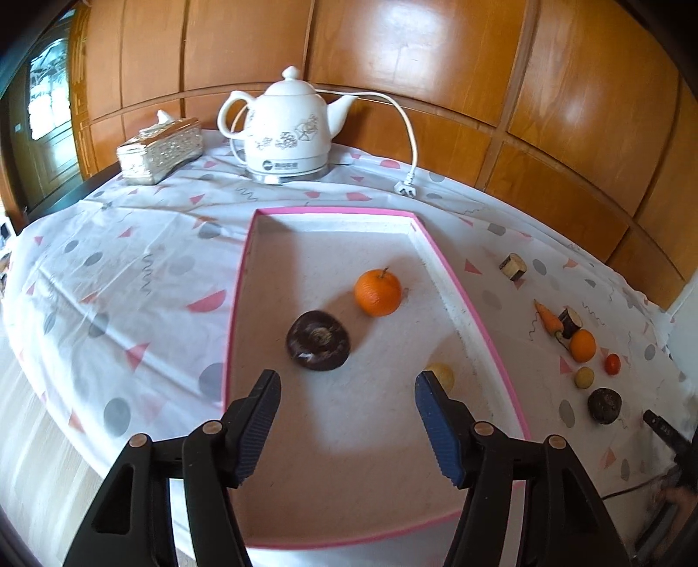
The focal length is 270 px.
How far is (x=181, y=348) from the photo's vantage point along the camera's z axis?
0.593ft

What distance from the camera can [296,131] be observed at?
1.099ft

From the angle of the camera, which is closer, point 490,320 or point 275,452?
point 275,452

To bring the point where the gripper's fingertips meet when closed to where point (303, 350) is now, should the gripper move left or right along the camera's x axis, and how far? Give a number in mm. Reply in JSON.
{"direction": "left", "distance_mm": 28}

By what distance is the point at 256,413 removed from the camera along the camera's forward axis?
8.4 centimetres

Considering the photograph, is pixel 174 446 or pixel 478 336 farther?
pixel 478 336

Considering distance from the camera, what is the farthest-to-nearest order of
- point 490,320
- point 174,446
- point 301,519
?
point 490,320, point 301,519, point 174,446

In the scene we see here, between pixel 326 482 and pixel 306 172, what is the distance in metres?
0.419

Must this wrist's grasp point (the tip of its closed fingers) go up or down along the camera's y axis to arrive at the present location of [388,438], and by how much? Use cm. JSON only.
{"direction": "down", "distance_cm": 5.3}

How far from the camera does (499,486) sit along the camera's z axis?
0.048m

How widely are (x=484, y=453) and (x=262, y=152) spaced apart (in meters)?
0.439

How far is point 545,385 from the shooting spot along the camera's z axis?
0.674 feet

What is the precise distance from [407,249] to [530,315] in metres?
0.176

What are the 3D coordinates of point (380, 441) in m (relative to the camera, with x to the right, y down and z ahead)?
(0.022, 0.088, 0.157)

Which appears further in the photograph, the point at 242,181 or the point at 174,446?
the point at 242,181

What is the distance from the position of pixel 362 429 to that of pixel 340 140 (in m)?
0.512

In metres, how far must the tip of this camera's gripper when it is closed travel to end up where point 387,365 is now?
0.073

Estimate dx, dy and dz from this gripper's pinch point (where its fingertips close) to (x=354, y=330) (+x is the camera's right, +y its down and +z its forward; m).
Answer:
(0.006, -0.014, 0.083)

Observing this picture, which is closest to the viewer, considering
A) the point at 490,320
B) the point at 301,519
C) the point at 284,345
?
the point at 301,519

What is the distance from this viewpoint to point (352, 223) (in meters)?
0.304

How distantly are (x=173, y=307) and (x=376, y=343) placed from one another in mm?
181

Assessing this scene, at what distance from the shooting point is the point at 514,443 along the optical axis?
0.067m

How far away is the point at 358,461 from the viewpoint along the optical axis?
14.6cm

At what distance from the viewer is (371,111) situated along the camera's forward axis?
1.342 ft

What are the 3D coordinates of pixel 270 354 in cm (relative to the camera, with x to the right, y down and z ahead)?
(-5.6, 3.7, 18.8)

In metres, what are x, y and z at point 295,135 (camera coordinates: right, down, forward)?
(-0.077, -0.252, 0.338)
